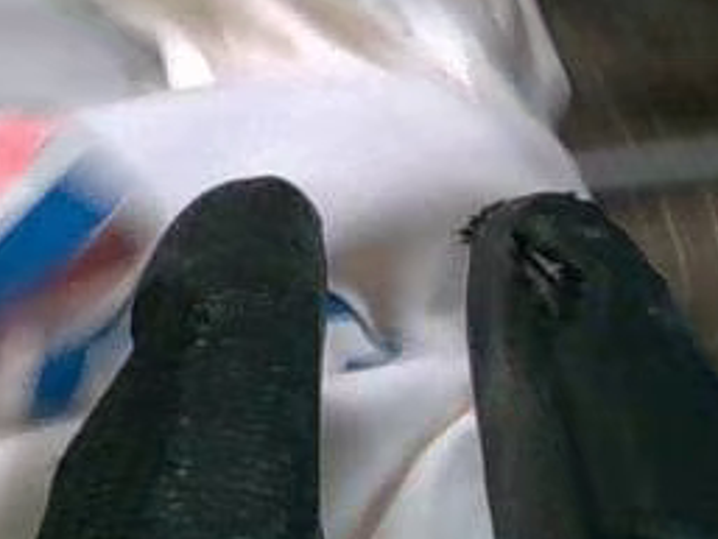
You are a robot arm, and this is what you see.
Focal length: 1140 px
Distance from the spot at (250, 54) to the spot at (437, 79), in millimetres? Tell me briefly. -> 38 millimeters or so.
Distance from the spot at (57, 71) to the spot at (504, 261), in millimetres? Tell me briefly. -> 170 millimeters or so.
Distance from the spot at (272, 51) to the spot at (152, 504), in millimetres? Tell me briefly. -> 168 millimeters or so.
